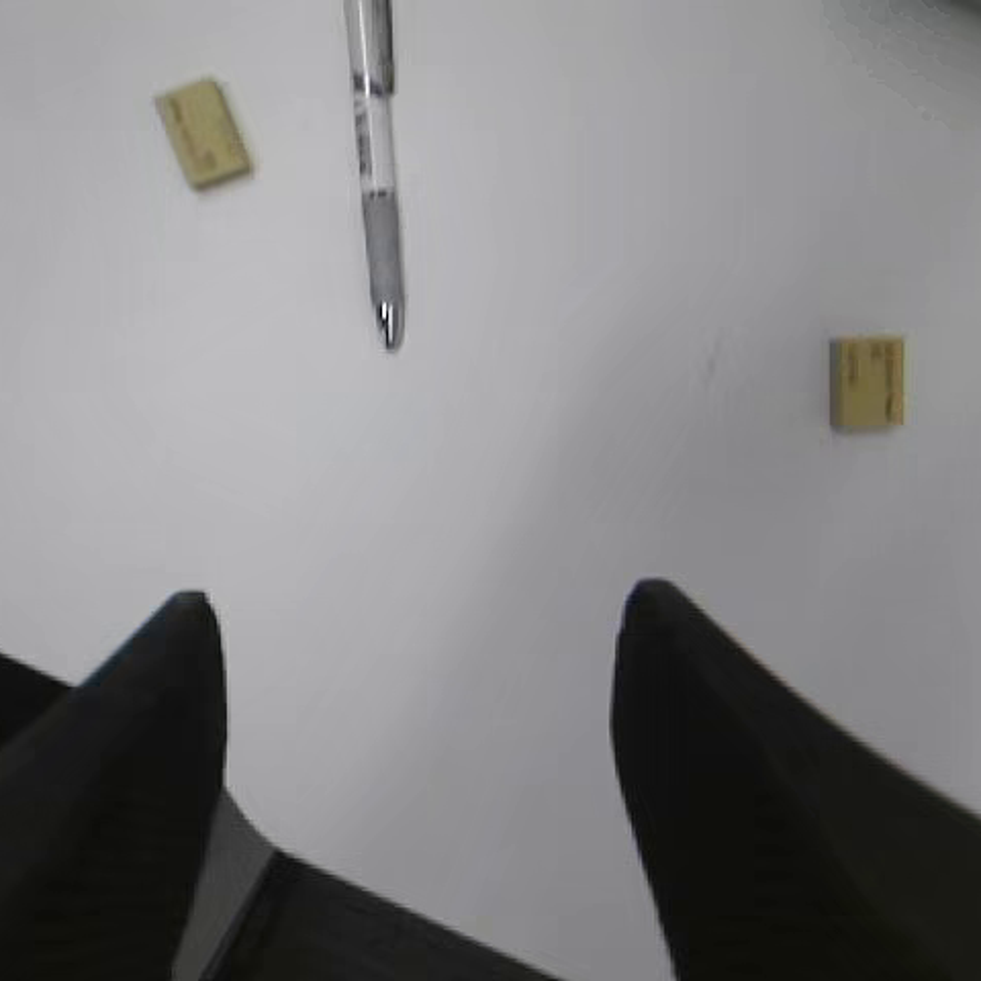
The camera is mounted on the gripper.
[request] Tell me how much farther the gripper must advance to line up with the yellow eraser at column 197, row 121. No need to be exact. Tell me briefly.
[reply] Roughly 245 millimetres.
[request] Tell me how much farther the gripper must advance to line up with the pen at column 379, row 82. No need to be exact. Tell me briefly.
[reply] Roughly 249 millimetres.
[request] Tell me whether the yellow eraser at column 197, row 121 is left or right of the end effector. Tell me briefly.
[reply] Left, that's it.
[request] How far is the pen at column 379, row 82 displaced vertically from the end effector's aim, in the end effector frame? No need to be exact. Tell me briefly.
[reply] I'd say 47 millimetres up.
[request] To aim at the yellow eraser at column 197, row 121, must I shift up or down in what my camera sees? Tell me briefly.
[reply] Shift up.
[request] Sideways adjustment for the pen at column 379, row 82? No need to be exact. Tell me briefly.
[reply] Around 9 millimetres to the left.
